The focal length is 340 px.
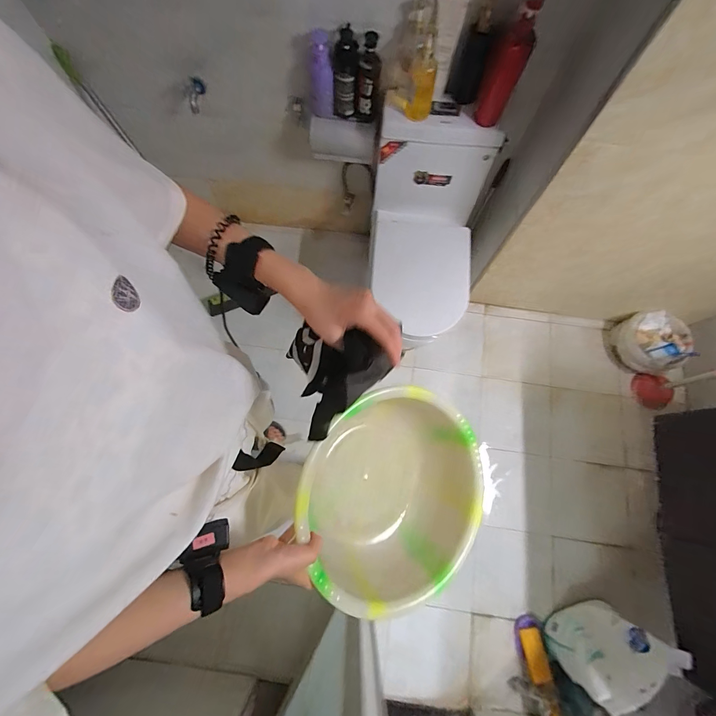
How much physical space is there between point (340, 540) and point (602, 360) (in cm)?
141.2

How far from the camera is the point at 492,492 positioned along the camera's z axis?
1.388 m

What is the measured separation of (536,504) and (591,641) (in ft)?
1.397

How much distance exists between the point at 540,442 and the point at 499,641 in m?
0.734

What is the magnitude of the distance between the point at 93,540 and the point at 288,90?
123.7cm

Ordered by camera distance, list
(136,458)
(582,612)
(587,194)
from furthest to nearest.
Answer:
1. (582,612)
2. (587,194)
3. (136,458)

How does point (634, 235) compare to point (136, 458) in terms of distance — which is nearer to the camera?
point (136, 458)

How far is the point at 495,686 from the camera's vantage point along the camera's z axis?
1.156 metres

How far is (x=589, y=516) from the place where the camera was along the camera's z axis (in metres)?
1.337

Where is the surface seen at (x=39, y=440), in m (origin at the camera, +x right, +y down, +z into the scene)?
(-0.173, 0.045, 0.187)

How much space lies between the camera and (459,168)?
1069mm

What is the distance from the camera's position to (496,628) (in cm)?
122.4

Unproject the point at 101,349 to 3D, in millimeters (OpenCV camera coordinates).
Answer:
(-163, -5, 218)

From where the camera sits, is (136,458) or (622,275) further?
(622,275)

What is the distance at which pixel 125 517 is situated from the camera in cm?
25.7

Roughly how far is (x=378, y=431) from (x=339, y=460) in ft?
0.339

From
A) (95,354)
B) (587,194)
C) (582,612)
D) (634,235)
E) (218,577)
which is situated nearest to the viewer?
(95,354)

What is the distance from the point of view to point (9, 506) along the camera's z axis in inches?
6.94

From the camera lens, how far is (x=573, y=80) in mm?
950

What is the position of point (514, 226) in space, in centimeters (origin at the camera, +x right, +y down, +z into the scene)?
(50.3, -42.3, 110.3)

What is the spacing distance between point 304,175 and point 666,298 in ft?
4.770

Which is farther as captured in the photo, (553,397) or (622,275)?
(553,397)

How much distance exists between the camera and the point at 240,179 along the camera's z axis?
4.586 ft
